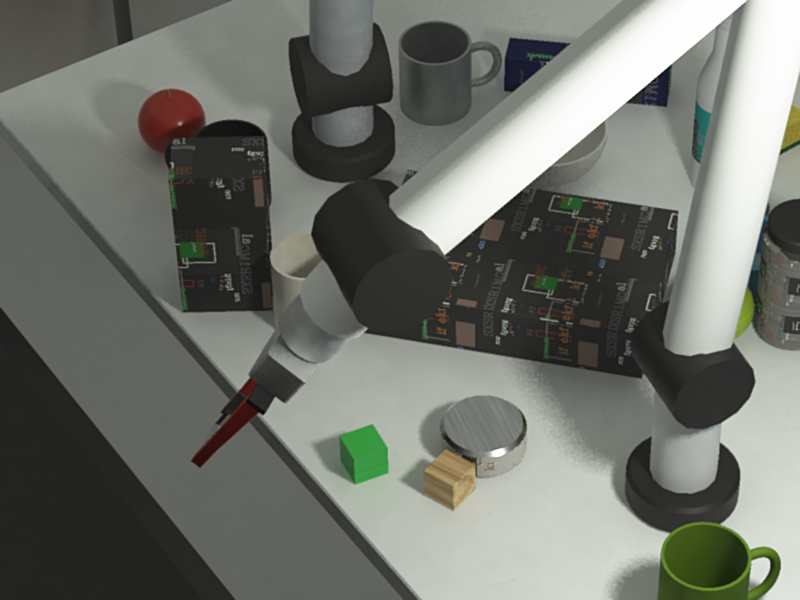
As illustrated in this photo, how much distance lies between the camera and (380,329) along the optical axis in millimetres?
1957

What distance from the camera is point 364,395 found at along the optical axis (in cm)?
254.7

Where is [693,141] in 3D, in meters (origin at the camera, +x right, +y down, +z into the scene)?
(0.318, -0.172, 2.736)

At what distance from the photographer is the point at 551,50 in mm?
2877

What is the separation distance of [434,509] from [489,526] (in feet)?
0.187

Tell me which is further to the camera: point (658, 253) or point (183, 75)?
point (183, 75)

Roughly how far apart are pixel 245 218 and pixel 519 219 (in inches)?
11.64

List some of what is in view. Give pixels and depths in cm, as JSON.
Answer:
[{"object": "box", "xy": [555, 281], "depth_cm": 257.4}, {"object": "block", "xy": [364, 454], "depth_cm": 243.8}]

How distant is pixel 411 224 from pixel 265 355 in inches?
6.64

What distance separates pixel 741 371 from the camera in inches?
89.85

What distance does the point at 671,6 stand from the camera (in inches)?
77.25

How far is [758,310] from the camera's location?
2.577 meters

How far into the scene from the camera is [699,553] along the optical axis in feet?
7.567

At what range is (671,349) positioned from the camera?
2.285 m

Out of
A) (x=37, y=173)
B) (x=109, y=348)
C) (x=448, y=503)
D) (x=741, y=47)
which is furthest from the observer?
(x=109, y=348)

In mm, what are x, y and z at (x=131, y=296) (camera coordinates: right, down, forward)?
(-426, -6, 4009)

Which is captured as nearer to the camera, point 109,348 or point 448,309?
point 448,309

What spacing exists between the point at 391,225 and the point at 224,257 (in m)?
0.677
